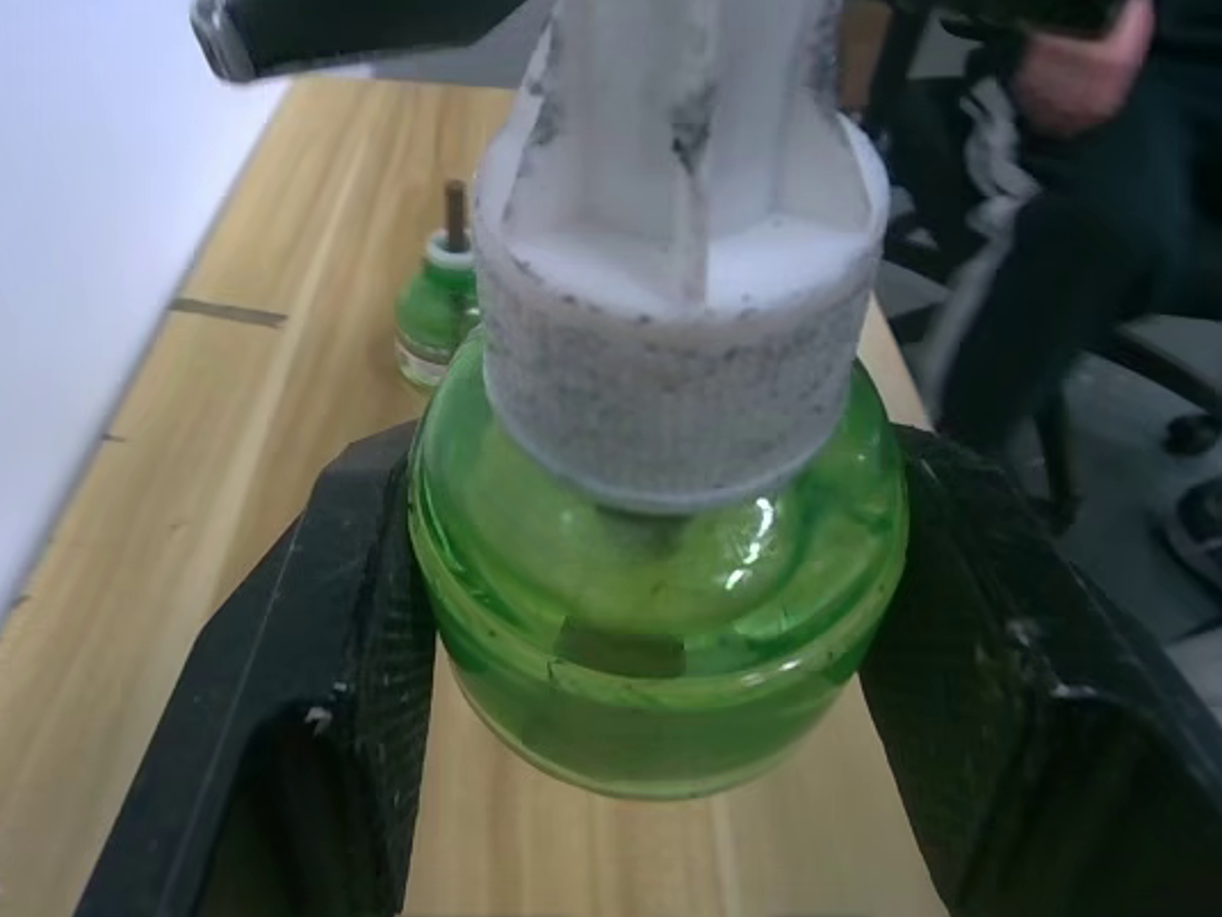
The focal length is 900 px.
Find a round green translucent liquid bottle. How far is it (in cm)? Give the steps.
Position in the image: (653, 658)
Edge pixels: (416, 551), (891, 596)
Size in the image = √((891 − 416)² + (596 − 551)²) = 477 px
Actual size ≈ 3.6 cm
Depth = focal length × actual size / size in the image = 900 × 3.6 / 477 = 6.8 cm
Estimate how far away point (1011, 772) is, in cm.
6.1
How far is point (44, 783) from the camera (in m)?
0.217
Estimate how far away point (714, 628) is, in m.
0.063
